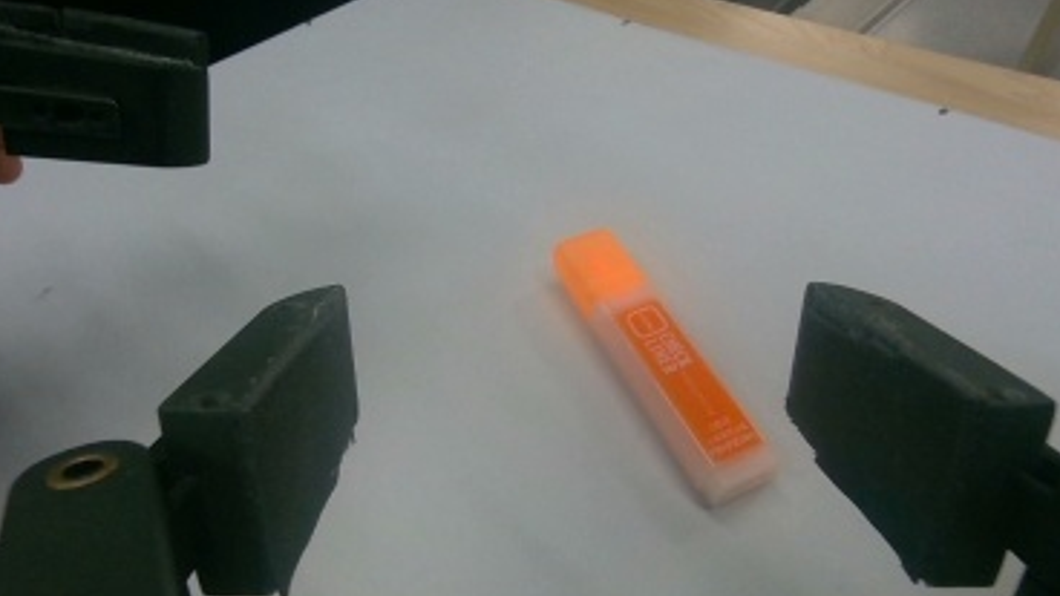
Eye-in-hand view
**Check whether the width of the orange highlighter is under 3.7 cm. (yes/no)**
yes

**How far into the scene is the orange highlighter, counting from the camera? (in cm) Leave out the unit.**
18.7

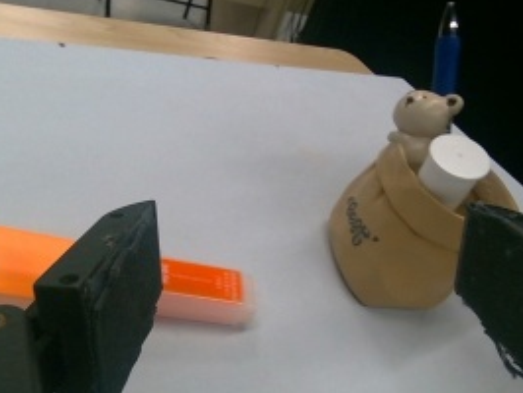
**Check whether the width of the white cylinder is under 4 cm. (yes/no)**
yes

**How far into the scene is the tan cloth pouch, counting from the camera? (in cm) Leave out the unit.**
20.9

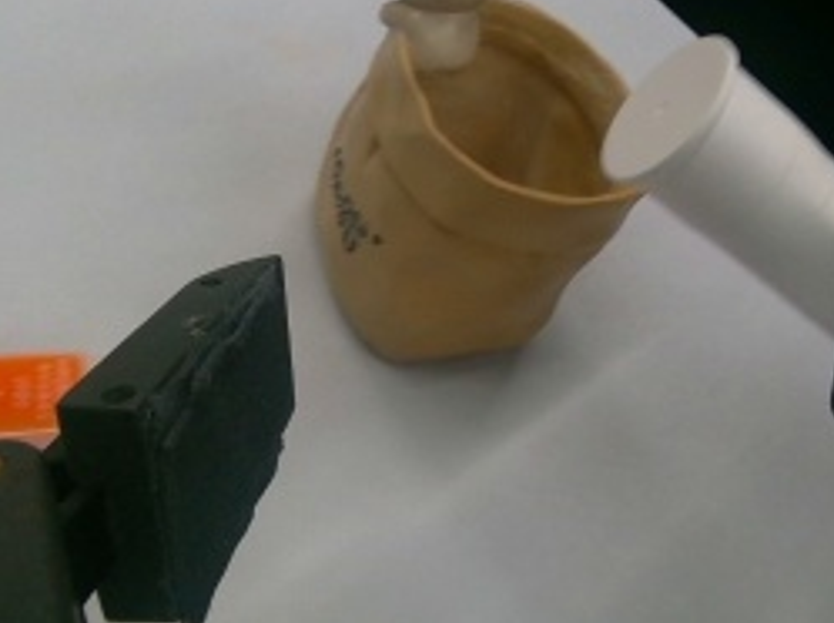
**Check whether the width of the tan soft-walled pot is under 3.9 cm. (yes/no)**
no

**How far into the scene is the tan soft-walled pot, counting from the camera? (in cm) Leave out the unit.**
15.8

